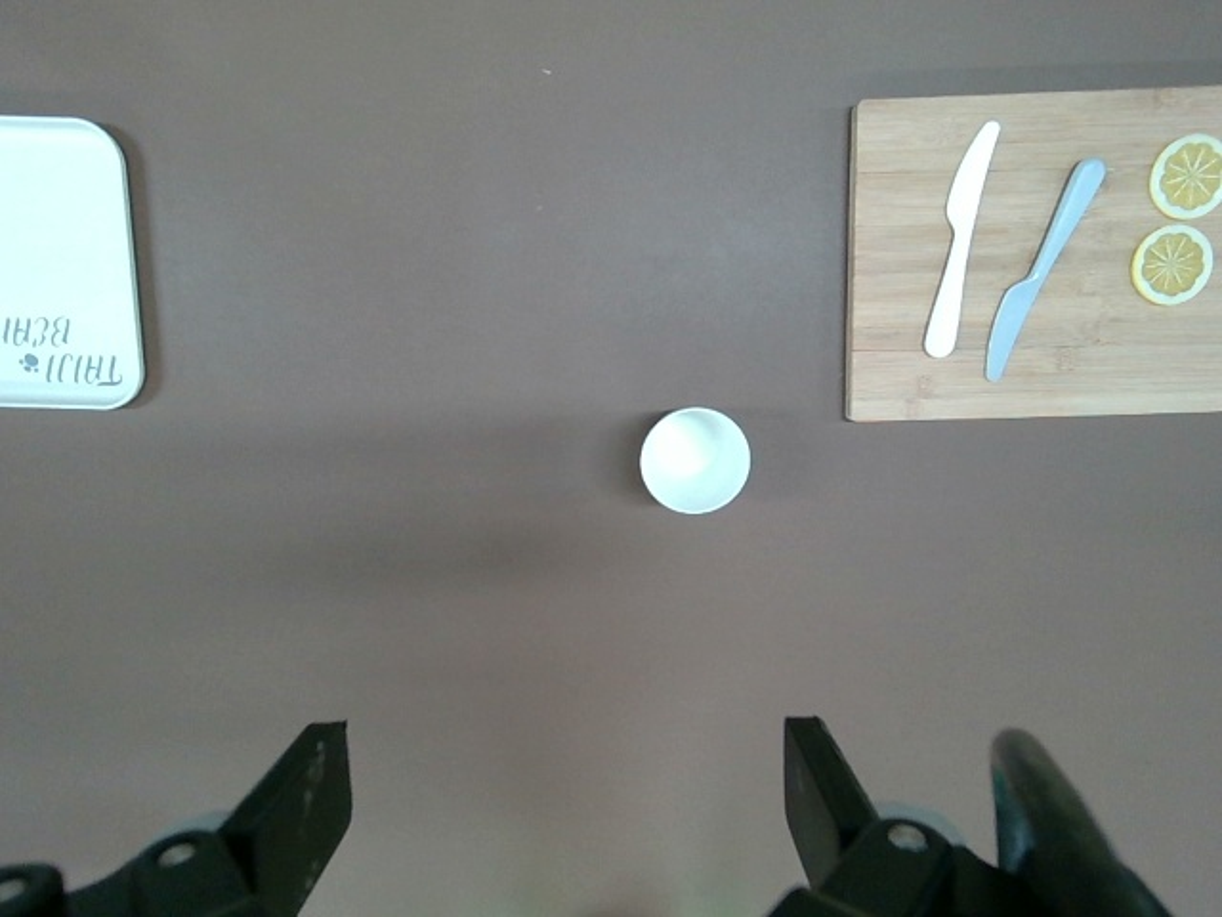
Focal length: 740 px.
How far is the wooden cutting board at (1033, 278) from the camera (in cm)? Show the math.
True size ≈ 23.9 cm
Endpoints: (1033, 94), (1033, 415)
Size in the image = 415 - 94 = 321 px
Distance = focal length × true size / size in the image = 740 × 23.9 / 321 = 55.1 cm
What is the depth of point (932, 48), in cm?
54.6
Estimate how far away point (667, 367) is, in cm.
59.0
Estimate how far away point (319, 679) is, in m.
0.638
